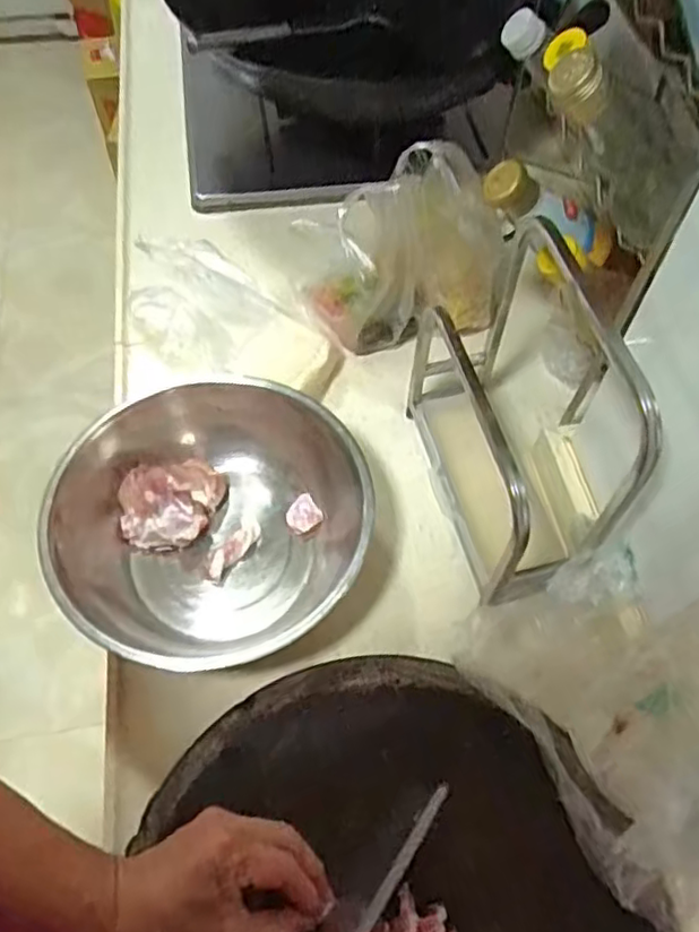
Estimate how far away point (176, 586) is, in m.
0.550
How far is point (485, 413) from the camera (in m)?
0.518
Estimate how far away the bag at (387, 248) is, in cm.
70.3
